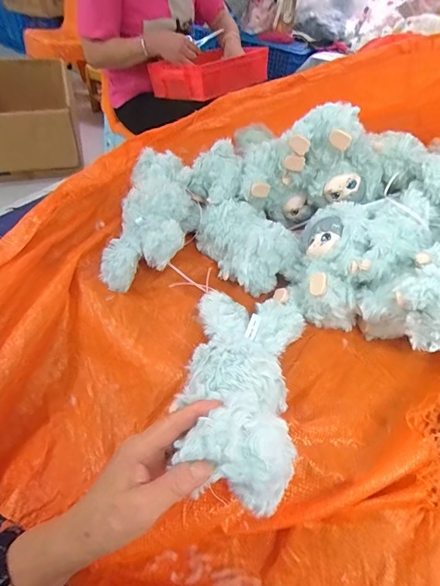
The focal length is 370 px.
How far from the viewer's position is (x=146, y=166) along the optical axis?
1.766ft

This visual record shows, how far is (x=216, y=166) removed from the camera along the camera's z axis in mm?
519

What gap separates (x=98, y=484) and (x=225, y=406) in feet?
0.353

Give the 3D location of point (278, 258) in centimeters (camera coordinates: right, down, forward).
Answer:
(7.1, -4.2, 45.3)

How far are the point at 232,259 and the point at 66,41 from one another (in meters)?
2.379

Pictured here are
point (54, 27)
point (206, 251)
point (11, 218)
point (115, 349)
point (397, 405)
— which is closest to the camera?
point (397, 405)

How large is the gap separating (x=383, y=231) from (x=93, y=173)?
0.399m

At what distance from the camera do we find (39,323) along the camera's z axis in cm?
43.4

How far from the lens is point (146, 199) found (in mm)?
495

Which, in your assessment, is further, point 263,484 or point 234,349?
point 234,349

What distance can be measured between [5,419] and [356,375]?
1.272 feet

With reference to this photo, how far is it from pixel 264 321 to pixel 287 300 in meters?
0.056

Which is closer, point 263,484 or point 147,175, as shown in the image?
point 263,484

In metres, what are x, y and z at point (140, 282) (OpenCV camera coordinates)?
(-0.104, -0.014, 0.487)

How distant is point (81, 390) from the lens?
17.62 inches

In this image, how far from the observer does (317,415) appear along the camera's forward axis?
0.362 meters

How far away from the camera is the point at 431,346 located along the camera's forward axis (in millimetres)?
372

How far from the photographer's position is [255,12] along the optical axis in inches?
60.28

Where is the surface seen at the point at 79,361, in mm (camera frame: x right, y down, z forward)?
(-174, 85, 459)

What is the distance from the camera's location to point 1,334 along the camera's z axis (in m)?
0.440

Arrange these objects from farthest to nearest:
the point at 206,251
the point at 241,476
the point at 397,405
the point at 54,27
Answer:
the point at 54,27 > the point at 206,251 > the point at 397,405 > the point at 241,476

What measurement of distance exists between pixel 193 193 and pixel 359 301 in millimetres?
279

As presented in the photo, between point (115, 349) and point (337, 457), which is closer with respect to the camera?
point (337, 457)
